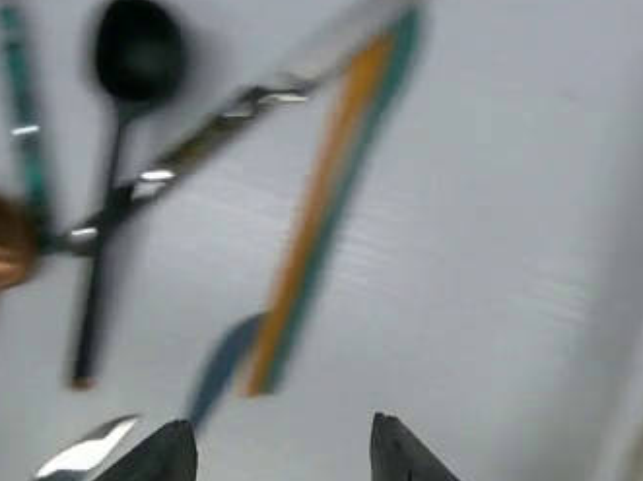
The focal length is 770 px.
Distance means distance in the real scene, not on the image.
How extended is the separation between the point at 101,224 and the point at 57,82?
0.239 feet

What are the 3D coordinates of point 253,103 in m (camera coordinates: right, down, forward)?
(-0.030, -0.059, 0.344)

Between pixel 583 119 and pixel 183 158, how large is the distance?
6.71 inches

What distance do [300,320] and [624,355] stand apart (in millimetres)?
135

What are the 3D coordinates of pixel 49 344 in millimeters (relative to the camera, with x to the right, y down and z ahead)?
(-128, 49, 355)

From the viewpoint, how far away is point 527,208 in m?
0.32

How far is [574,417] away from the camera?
1.025ft

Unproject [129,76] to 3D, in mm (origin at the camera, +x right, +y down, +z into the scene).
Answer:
(-83, -70, 338)

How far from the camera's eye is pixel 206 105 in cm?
35.2

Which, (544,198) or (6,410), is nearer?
(544,198)

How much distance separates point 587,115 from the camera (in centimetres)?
32.3

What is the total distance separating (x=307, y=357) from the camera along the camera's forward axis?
0.33m

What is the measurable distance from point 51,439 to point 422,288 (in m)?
0.19

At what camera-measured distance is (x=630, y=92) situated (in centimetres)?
32.1

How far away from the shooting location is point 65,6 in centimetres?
36.8

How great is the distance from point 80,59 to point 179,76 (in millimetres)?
62

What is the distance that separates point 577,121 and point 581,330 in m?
0.09

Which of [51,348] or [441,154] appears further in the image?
[51,348]

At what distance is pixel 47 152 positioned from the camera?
0.36 metres

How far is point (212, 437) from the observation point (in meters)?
0.34

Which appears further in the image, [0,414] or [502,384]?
[0,414]
